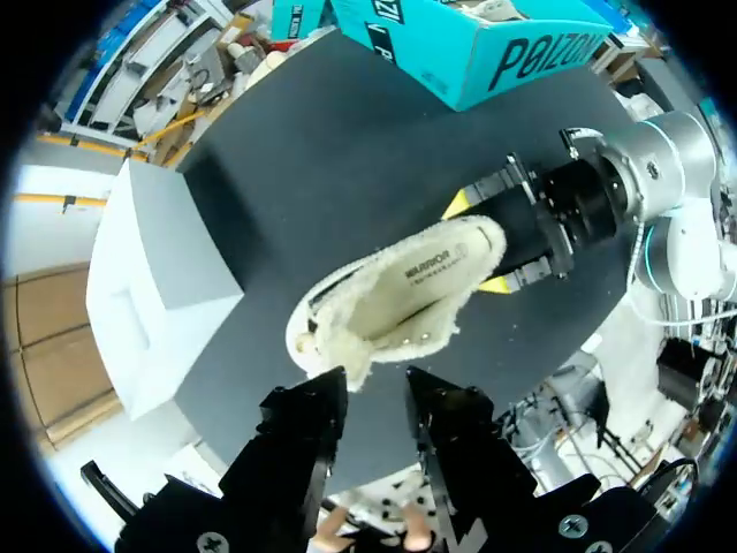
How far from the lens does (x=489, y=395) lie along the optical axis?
0.279m

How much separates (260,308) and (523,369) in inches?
14.56

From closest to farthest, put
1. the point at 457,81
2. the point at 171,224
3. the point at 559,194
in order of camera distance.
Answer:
the point at 559,194 < the point at 457,81 < the point at 171,224

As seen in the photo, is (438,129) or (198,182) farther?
(198,182)

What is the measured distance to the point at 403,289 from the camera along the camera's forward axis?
25.9 cm

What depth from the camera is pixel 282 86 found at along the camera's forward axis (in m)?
0.282

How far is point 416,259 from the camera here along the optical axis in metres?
0.256

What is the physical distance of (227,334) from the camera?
0.326 metres

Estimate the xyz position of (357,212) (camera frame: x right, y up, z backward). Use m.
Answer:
(-0.021, 0.085, -0.284)

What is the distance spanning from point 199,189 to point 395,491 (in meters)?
1.745

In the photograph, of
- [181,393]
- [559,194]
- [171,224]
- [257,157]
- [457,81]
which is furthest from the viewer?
[181,393]

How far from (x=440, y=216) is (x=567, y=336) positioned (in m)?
0.246

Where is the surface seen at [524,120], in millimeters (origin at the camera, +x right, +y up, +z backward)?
(210, 229, -237)

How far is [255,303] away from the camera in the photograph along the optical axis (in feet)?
1.028

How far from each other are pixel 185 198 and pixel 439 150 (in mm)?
402

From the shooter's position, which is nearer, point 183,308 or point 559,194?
point 559,194

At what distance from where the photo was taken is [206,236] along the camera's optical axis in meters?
0.308

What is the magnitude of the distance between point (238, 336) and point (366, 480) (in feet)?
1.060

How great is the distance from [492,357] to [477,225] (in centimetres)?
16.7

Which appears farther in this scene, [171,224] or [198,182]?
[198,182]

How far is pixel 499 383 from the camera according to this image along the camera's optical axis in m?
0.276

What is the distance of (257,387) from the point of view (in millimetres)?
327

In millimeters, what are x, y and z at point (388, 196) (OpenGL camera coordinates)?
(16, 103, -277)
